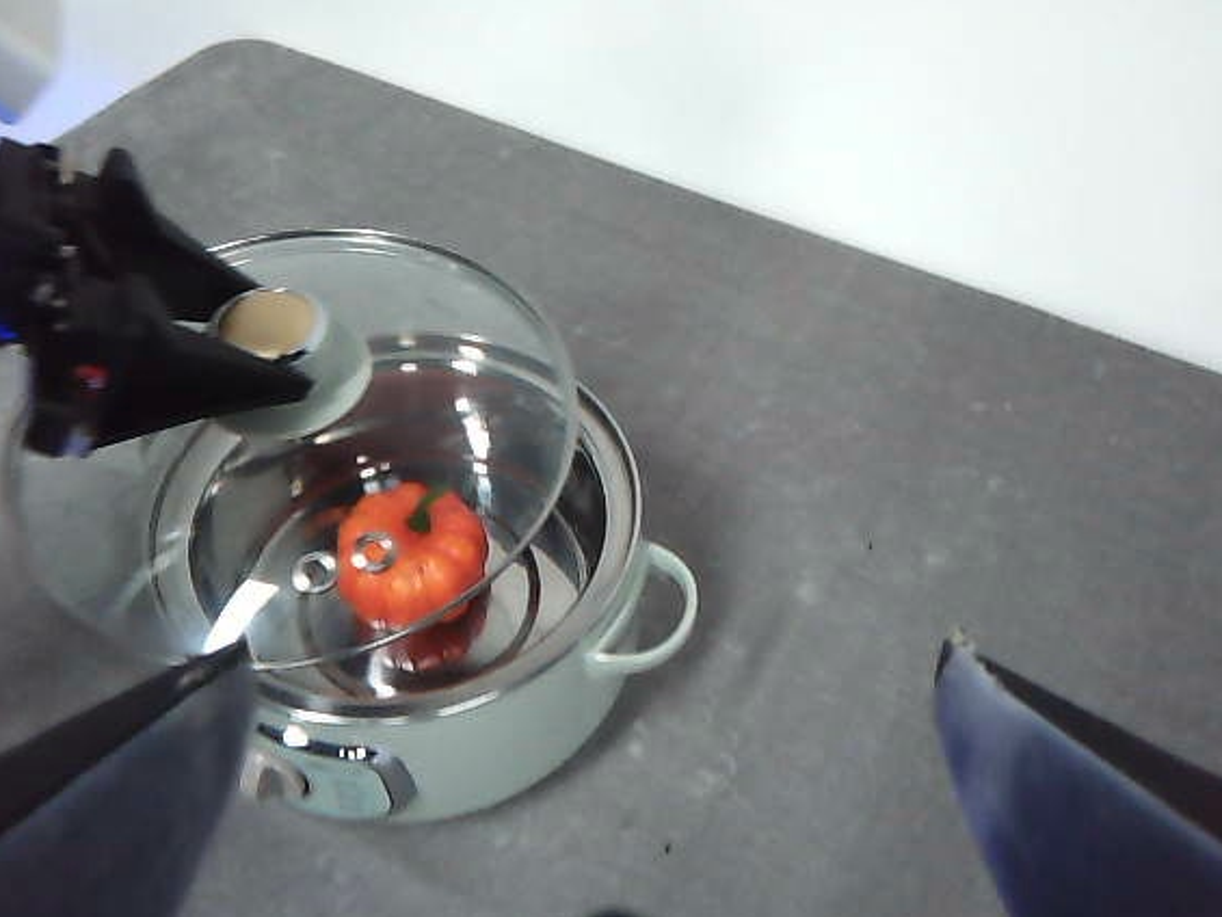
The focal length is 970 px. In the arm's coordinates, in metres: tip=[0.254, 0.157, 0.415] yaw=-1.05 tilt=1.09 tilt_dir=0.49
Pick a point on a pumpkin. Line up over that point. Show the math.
Pumpkin: pixel (412, 559)
Where the gripper would land: below the picture
Error right in the picture ≈ -0.073 m
Error up in the picture ≈ 0.226 m
Picture right, in the arm's axes = (cos(yaw), sin(yaw)) = (cos(-1.05), sin(-1.05)) = (0.498, -0.867)
Picture up, in the arm's axes = (-sin(yaw), cos(yaw)) = (0.867, 0.498)
Move = error right × picture right + error up × picture up = -0.073 × (0.498, -0.867) + 0.226 × (0.867, 0.498) = (0.160, 0.176) m
Goal = tip + move = (0.254, 0.157) + (0.160, 0.176) = (0.414, 0.333) m
Distance to move = √(0.160² + 0.176²) = 0.238 m
Lined up before the move (within 0.02 m)? 0.238 ≥ 0.02, so no
